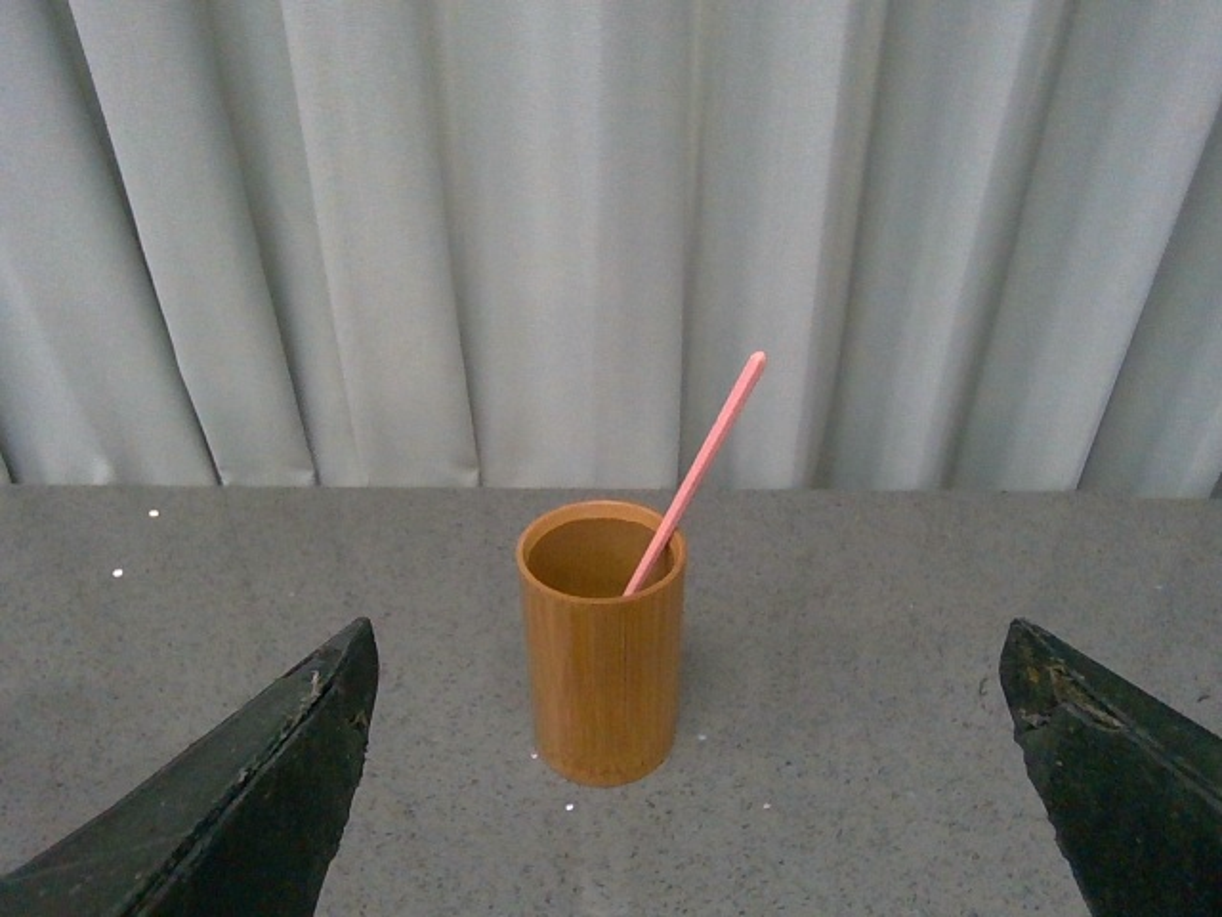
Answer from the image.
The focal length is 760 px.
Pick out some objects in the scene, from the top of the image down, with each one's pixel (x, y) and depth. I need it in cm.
gray curtain: [965, 243]; 55.7 cm
pink straw: [755, 365]; 35.7 cm
brown cup: [606, 663]; 35.4 cm

